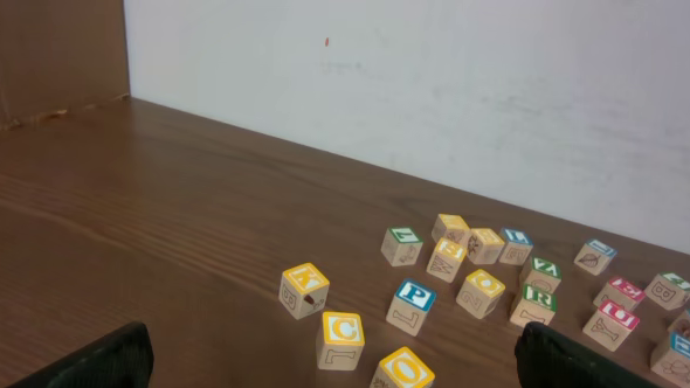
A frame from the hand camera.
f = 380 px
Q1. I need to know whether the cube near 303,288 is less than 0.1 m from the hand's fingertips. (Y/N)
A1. N.

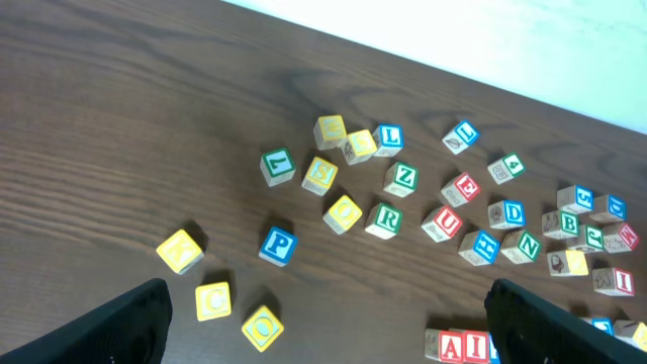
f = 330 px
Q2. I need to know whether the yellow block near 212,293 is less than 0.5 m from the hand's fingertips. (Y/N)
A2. Y.

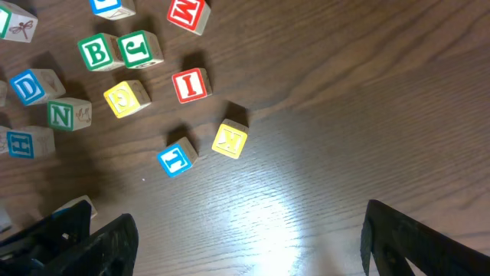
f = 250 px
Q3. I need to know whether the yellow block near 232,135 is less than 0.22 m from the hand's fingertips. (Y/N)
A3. Y.

